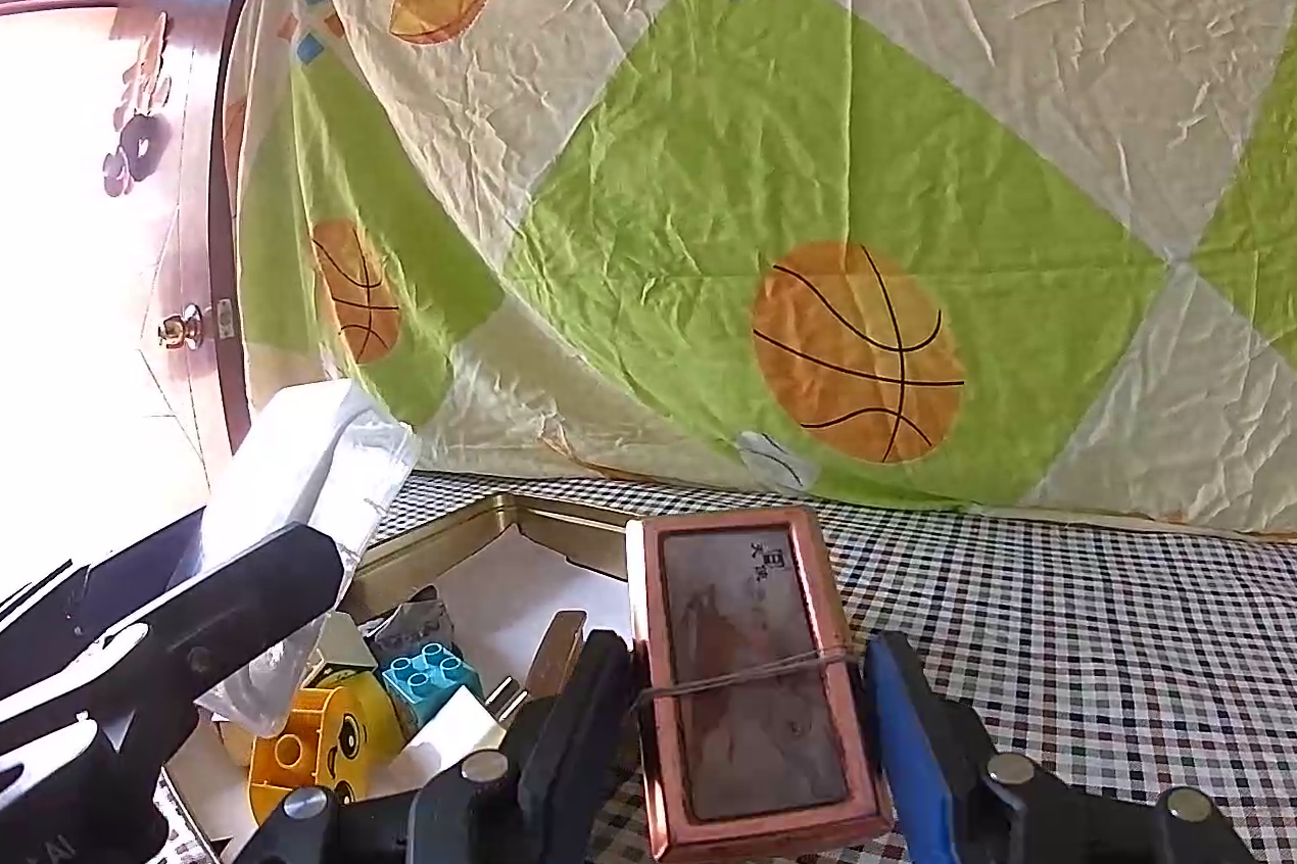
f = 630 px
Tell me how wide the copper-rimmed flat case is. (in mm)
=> 39 millimetres
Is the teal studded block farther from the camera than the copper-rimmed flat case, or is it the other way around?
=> the teal studded block
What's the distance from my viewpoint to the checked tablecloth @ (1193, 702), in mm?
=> 237 millimetres
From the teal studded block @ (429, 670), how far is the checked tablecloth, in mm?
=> 349 millimetres
